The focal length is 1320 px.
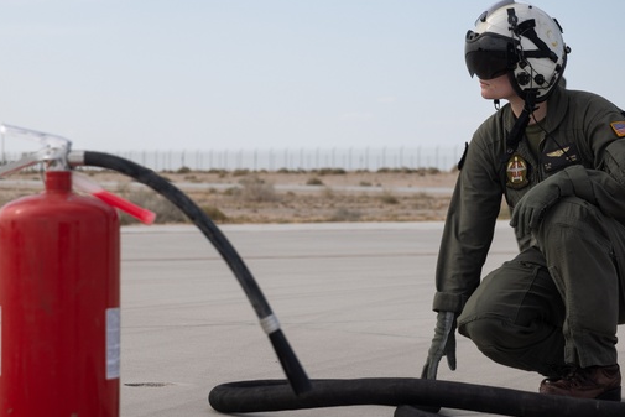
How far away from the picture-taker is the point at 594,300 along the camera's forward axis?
4.62m

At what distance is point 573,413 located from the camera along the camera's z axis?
13.7 ft

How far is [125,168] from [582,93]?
2.41m

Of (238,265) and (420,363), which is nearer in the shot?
(238,265)

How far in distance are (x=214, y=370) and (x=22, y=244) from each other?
3301 millimetres

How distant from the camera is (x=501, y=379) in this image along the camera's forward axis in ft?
19.0

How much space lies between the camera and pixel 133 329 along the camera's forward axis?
7822mm

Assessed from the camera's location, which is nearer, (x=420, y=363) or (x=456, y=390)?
(x=456, y=390)

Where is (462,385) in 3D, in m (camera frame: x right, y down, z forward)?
(0.50, 0.59, 4.40)

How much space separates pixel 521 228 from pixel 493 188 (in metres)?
0.41

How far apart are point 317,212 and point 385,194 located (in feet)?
44.1

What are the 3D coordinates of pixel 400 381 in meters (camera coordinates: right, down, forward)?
(0.30, 0.59, 4.54)

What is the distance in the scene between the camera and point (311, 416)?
15.7 feet

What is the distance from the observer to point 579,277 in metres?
4.61

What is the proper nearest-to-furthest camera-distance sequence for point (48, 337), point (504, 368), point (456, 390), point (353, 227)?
point (48, 337)
point (456, 390)
point (504, 368)
point (353, 227)

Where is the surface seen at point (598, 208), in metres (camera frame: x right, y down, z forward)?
(1.04, 0.00, 4.74)

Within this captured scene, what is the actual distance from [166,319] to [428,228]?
1679 centimetres

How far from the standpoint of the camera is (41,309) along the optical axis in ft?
9.27

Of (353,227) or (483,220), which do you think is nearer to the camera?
(483,220)

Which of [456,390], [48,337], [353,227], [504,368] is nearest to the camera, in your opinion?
[48,337]

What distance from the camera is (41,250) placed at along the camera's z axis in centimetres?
283

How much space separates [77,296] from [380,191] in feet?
241

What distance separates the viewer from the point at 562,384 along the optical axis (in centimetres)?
470
